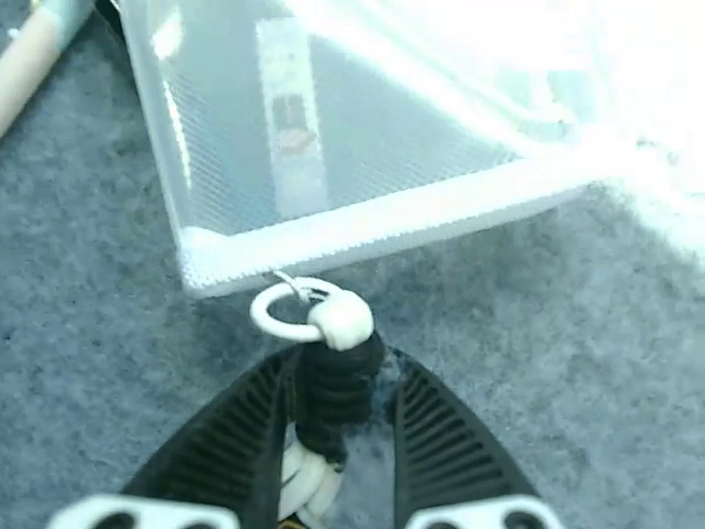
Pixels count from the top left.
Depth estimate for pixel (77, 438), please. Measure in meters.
0.165 meters

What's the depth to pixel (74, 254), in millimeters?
165 millimeters

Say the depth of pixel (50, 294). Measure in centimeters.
16.5 centimeters

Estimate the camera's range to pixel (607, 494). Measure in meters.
0.170 meters

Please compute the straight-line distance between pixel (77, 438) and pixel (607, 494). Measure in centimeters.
17.9 centimeters

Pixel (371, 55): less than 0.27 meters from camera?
yes

